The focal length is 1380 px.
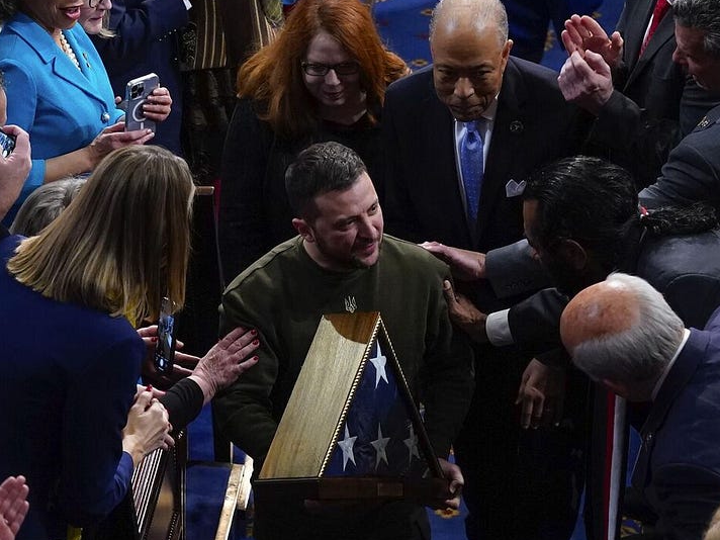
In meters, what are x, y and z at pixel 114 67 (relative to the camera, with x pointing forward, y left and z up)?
(4.13, 0.73, 0.60)

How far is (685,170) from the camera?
3.14 meters

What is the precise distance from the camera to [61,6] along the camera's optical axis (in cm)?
351

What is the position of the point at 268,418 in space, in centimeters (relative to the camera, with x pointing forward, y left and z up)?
(297, 20, -32)

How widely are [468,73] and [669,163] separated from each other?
516mm

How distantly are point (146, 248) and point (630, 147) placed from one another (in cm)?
139

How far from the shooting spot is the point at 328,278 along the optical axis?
297 centimetres

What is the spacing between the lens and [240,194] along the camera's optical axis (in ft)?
11.5

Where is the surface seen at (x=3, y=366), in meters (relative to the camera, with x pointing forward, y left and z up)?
(2.48, 0.64, -0.17)

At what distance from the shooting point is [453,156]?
3.36 m

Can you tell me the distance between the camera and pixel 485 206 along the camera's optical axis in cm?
339

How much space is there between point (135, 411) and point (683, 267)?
1.18 meters

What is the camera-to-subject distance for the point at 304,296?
2971mm

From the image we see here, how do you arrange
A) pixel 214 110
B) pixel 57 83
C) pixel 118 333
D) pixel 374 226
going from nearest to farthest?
pixel 118 333 < pixel 374 226 < pixel 57 83 < pixel 214 110

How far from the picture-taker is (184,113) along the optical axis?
4597 mm

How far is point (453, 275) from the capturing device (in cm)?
333

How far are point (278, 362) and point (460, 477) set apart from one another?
47 centimetres

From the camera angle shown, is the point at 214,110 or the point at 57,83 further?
the point at 214,110

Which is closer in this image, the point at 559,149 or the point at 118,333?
the point at 118,333

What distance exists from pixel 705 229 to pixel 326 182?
0.82 m

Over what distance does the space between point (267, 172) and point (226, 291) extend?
57 cm

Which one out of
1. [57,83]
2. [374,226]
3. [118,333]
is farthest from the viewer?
[57,83]

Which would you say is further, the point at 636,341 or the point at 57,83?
the point at 57,83
